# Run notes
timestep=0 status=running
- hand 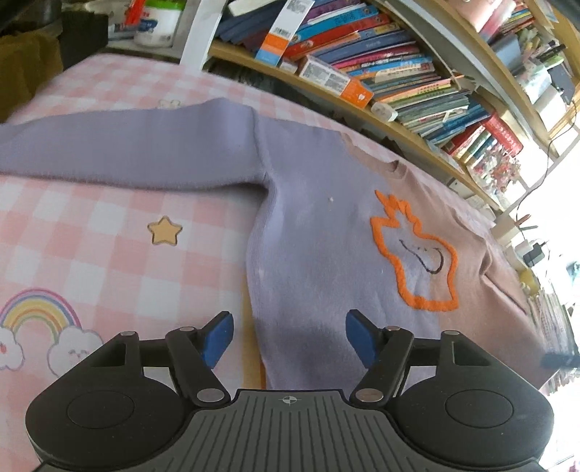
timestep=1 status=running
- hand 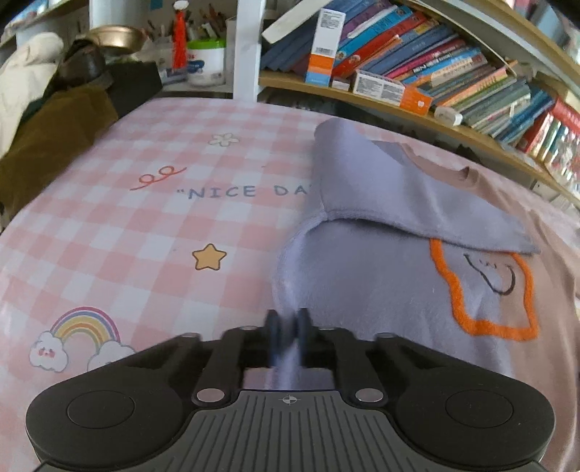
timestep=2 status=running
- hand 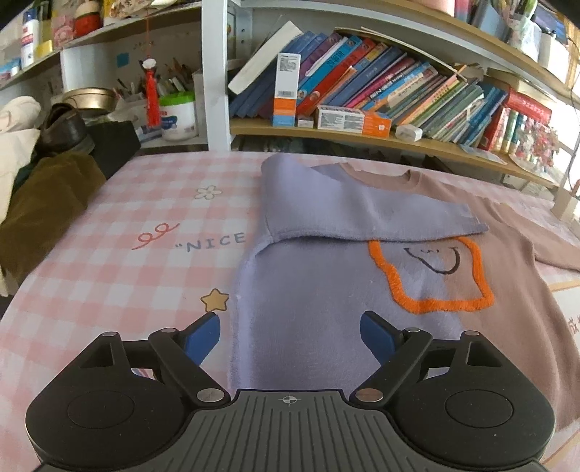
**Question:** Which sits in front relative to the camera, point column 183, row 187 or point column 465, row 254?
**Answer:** Point column 465, row 254, I think.

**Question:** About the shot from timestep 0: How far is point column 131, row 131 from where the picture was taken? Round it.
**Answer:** 22 cm or so.

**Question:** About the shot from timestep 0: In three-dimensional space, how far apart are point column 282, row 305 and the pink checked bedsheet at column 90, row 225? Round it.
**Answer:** Around 15 cm.

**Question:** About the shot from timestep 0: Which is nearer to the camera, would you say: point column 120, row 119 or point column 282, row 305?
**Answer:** Closer: point column 282, row 305

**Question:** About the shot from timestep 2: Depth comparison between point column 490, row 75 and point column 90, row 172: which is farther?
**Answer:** Looks like point column 490, row 75.

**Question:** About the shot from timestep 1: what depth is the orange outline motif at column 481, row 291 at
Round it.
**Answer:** Somewhere near 19 cm.

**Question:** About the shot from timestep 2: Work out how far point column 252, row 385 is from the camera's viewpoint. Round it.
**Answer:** I'd estimate 16 cm.

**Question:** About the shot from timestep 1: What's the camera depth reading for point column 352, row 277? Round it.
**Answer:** It's about 19 cm away.

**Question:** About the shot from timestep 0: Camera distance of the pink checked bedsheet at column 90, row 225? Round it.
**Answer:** I'd estimate 15 cm.

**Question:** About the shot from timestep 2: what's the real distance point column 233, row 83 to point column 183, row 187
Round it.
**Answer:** Best guess: 19 cm.

